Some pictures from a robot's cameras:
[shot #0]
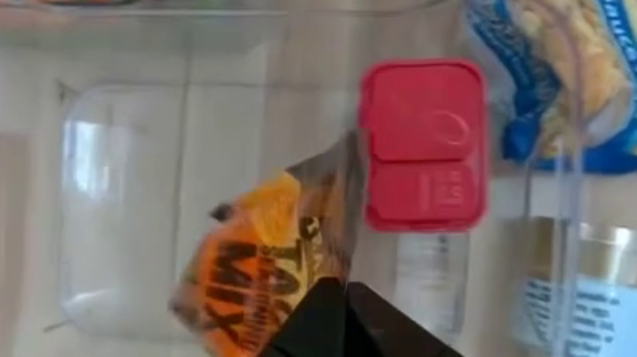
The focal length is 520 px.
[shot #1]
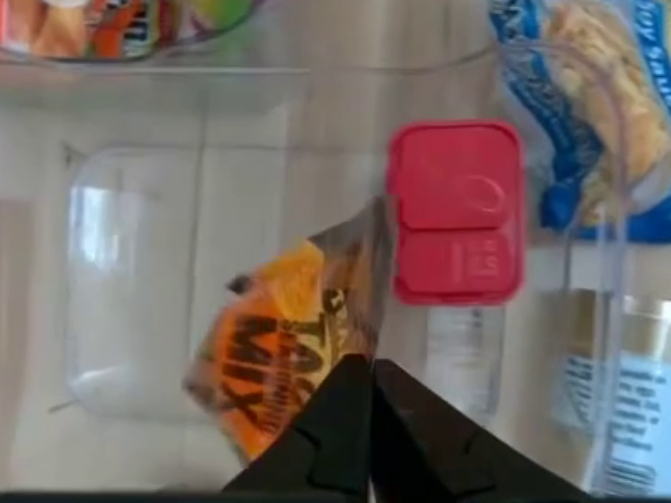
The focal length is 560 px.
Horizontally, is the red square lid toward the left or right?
Right
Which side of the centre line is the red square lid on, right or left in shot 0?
Right
